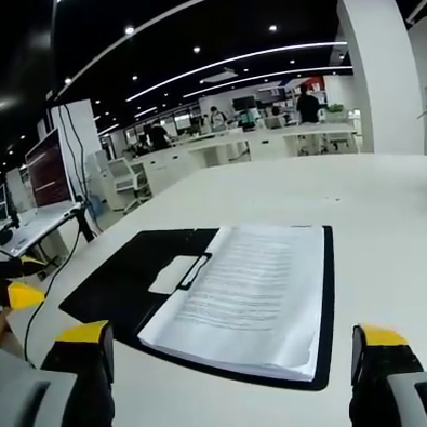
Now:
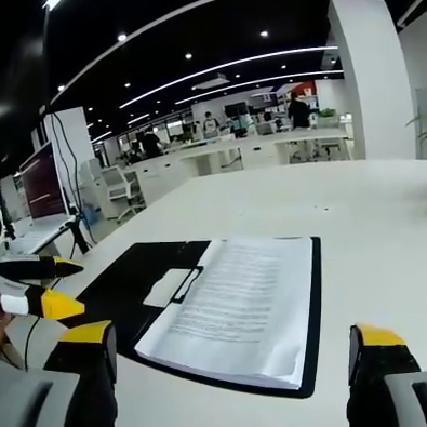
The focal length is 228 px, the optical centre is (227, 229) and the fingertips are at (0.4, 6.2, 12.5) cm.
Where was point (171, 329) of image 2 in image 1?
[177, 316]
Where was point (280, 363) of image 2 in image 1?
[293, 353]
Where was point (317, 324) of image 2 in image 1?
[330, 313]
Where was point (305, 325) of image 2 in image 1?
[318, 314]
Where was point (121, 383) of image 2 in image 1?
[122, 376]
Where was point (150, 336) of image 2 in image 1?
[155, 324]
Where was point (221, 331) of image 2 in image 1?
[230, 319]
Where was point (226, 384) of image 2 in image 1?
[235, 374]
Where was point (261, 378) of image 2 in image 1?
[272, 369]
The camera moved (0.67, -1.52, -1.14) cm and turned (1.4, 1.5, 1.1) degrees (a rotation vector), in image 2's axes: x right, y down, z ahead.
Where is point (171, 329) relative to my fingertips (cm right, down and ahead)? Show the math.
In image 1: (177, 316)
Lens distortion: too large to triangulate
Estimated depth ≈ 29.1 cm
Right of the camera ≈ -7.8 cm
Down from the camera ≈ 13.9 cm
From the fingertips = (right, down, depth) - fingertips = (-7.8, 13.9, 29.1) - (0.4, 6.2, 12.5) = (-8.2, 7.7, 16.6) cm
Between the fingers? no
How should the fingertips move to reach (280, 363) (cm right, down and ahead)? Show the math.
In image 1: (293, 353)
Lens distortion: too large to triangulate
Estimated depth ≈ 20.2 cm
Right of the camera ≈ 5.5 cm
Down from the camera ≈ 13.9 cm
From the fingertips = (right, down, depth) - fingertips = (5.5, 13.9, 20.2) - (0.4, 6.2, 12.5) = (5.1, 7.7, 7.7) cm
Between the fingers? no
